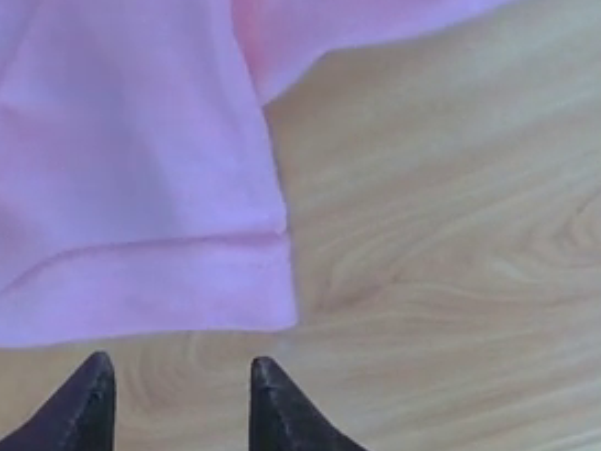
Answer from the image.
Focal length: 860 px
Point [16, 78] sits 16.7 centimetres from the camera.
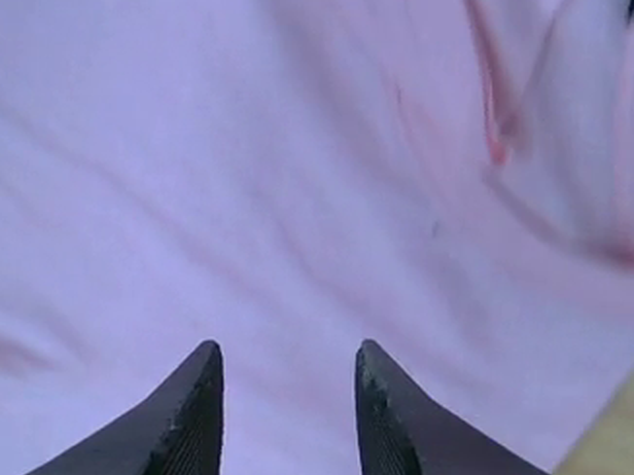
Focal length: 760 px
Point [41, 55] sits 26.6 centimetres from the camera.
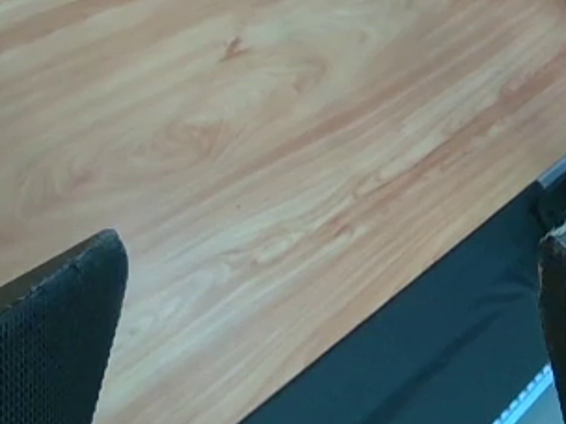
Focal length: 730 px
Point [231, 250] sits 46.6 centimetres from the camera.
